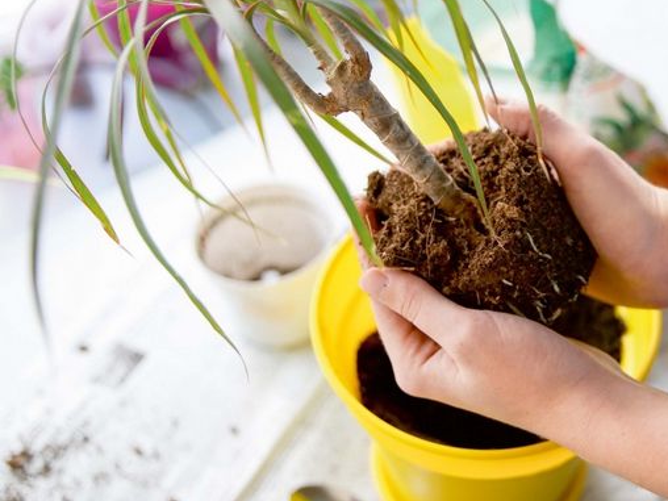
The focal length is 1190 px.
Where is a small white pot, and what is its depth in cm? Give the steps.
Pixel: (266, 261)
Opposite edges: (263, 186), (268, 346)
Apparent size = √((268 - 263)² + (346 - 186)²) = 160 px
Physical size ≈ 10.5 cm
Distance from the camera = focal length × physical size / apparent size = 1190 × 10.5 / 160 = 78.1 cm
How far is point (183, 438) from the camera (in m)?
0.753
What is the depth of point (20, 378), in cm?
77.4
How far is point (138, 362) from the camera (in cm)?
78.8
